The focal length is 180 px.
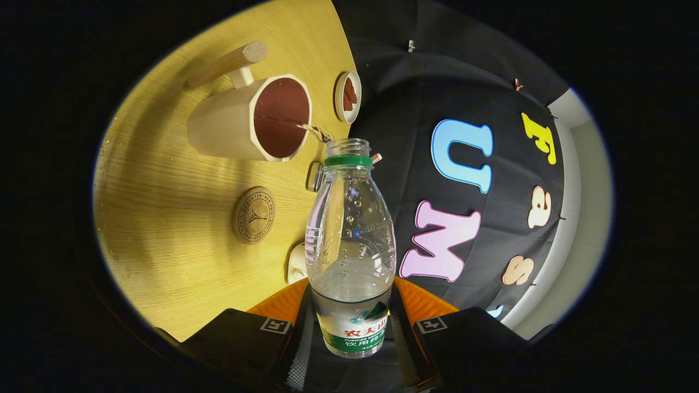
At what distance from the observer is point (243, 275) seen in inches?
8.73

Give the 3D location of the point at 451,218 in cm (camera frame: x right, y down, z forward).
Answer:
(37.7, 6.6, 61.8)

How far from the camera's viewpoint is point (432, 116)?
2.052 ft

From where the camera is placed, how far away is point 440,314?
7.5 cm

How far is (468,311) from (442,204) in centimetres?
62.6

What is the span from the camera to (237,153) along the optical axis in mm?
99

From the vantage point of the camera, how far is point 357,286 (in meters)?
0.096

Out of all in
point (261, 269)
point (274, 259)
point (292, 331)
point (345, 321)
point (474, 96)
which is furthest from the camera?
point (474, 96)

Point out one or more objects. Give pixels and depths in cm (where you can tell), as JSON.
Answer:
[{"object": "green-and-white label", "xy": [355, 331], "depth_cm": 9.5}, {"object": "round light-wood table", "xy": [164, 218]}, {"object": "round wooden handle", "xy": [231, 63]}]

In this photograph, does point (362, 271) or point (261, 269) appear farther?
point (261, 269)

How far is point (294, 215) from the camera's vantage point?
0.363 metres

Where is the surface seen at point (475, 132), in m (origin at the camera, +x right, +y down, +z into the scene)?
(0.536, -0.358, 0.595)

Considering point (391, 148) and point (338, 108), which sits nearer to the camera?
point (338, 108)

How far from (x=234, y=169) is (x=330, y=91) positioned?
0.390 m

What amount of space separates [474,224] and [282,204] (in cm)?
69.1

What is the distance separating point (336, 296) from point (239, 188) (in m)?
0.199

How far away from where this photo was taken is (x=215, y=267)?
0.166m

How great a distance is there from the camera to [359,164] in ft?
0.332
